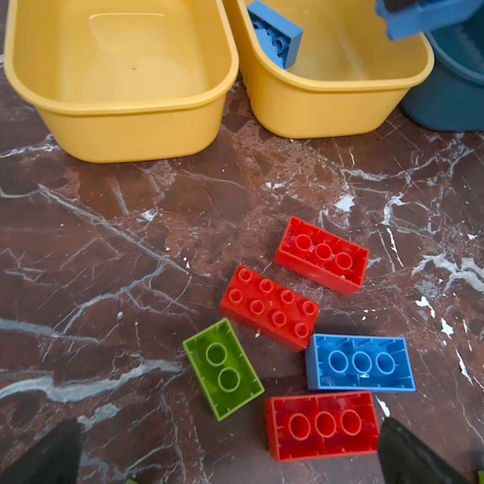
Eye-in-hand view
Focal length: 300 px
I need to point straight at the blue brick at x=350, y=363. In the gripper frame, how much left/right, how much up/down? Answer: 0.082 metres to the right / 0.055 metres down
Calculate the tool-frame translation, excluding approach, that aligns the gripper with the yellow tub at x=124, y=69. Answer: 0.099 metres to the left / 0.117 metres up
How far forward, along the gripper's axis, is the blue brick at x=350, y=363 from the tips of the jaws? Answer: 0.088 metres
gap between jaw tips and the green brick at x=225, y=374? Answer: 0.095 metres
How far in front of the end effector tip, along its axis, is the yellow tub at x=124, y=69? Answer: 0.290 metres
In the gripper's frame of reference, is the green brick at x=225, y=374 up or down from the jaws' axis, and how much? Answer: 0.053 metres down
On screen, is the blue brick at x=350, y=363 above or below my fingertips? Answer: above
